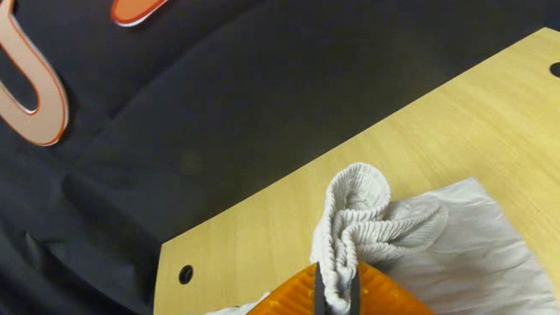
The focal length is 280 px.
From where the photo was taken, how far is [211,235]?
564mm

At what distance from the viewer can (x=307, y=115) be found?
454 millimetres

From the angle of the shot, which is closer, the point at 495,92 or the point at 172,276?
the point at 495,92

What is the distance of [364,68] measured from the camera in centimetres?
39.0

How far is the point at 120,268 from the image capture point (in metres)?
0.535

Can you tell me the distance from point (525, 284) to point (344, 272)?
186 millimetres

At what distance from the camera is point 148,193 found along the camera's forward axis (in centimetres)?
56.7

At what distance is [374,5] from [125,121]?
1.475 feet

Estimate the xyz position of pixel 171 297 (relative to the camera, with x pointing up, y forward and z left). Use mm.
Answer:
(-350, 498, 258)

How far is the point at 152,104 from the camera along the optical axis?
0.400 meters

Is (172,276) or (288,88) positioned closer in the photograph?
(288,88)

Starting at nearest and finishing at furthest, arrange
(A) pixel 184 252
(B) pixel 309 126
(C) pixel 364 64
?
(C) pixel 364 64, (B) pixel 309 126, (A) pixel 184 252

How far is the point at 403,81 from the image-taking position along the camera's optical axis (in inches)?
16.41

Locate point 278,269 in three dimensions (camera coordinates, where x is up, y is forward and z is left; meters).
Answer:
(-0.191, 0.379, 0.008)

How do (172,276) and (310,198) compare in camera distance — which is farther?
(172,276)

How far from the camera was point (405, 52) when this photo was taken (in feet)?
1.211

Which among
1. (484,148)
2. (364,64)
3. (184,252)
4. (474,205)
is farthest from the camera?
(184,252)

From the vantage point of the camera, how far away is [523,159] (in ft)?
0.754

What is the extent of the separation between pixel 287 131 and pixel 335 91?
0.384 feet

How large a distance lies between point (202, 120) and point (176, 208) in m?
0.295

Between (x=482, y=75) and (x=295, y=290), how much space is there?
0.475m

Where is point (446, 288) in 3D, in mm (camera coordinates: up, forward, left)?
(-143, 191, -148)

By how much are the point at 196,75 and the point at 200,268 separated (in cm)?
41.4
